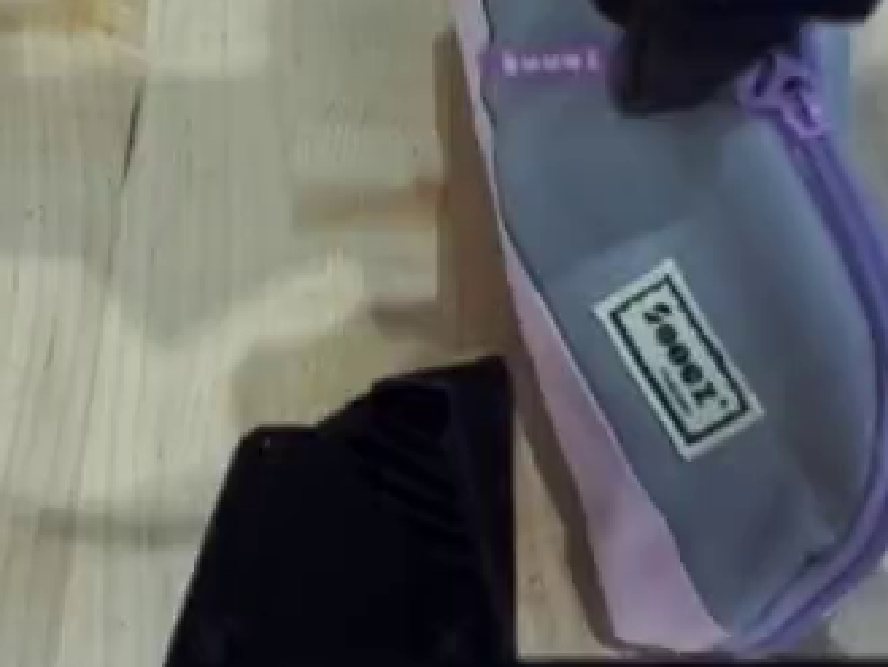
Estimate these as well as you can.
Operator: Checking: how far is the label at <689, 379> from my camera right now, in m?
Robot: 0.207
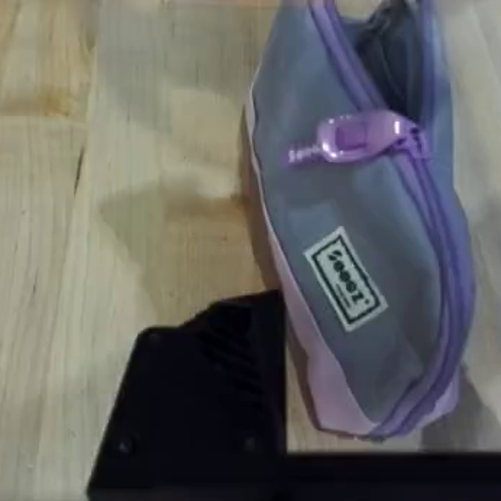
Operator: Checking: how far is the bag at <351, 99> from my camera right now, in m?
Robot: 0.207
